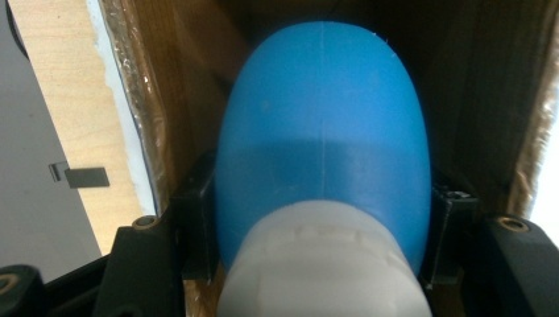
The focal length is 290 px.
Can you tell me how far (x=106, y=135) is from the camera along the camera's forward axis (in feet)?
0.90

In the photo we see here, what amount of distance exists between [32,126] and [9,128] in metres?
0.09

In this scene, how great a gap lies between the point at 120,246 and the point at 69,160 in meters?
0.29

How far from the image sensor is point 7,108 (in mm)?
971

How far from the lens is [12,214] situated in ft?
3.70

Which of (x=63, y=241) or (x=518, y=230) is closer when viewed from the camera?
(x=518, y=230)

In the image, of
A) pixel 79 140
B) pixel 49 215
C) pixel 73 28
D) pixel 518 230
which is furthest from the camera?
pixel 49 215

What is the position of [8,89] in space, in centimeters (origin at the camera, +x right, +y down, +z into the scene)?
(-90.2, -23.1, 94.6)

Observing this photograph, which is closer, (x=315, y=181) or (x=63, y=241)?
(x=315, y=181)

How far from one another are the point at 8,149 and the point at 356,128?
1382 millimetres

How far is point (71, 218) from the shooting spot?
1.12 m

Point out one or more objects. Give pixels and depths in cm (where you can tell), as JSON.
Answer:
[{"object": "open cardboard box", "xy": [164, 99]}, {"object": "blue bottle", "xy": [323, 124], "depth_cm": 7.0}, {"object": "white cap", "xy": [323, 271]}]

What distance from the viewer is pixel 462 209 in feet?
0.25

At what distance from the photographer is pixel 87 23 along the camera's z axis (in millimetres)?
238

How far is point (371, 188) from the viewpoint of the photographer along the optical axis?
7.1 centimetres

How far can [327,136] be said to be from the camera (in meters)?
0.07

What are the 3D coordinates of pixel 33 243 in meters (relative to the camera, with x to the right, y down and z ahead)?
(-1.021, 0.352, 1.178)

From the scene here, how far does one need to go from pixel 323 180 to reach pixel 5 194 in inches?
58.51
